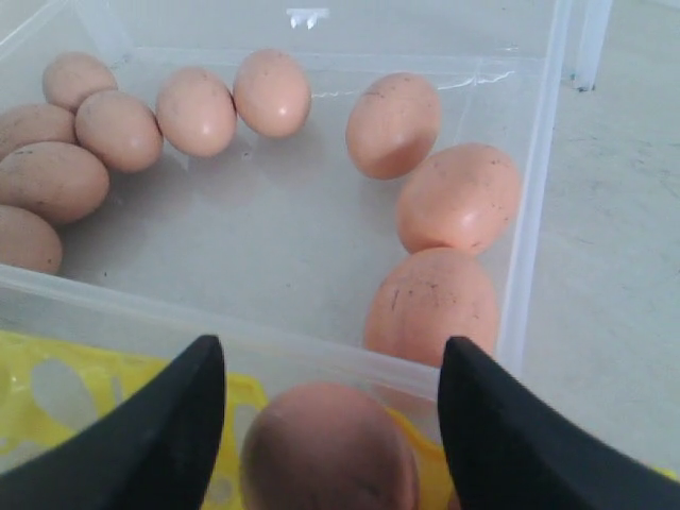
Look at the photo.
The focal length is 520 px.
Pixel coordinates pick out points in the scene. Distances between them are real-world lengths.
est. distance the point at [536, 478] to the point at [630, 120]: 26 centimetres
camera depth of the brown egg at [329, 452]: 11 centimetres
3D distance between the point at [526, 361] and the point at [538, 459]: 13 centimetres
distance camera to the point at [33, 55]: 35 centimetres
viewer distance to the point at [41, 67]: 35 centimetres
